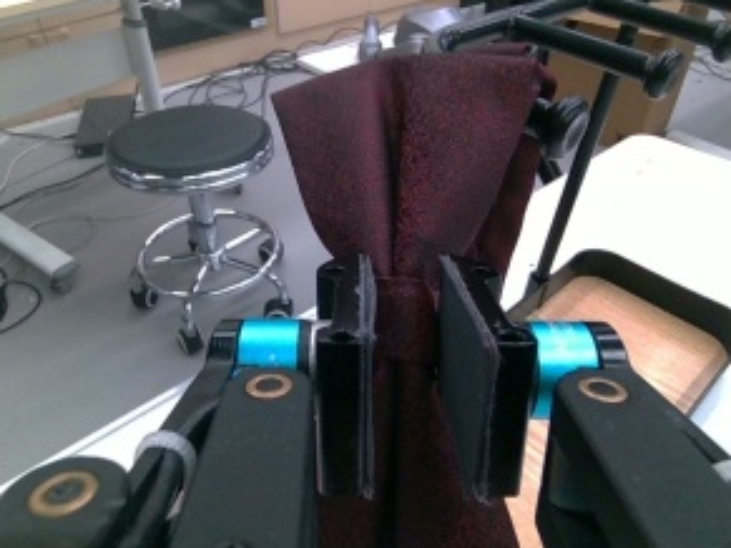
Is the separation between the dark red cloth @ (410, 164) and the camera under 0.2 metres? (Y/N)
Y

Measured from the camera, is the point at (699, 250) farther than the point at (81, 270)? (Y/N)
N

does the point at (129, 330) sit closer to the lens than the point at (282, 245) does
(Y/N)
Y

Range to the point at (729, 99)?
2.21 metres

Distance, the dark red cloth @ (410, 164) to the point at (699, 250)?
0.36 metres

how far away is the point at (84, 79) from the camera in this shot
1.52 metres

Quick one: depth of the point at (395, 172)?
0.12 metres

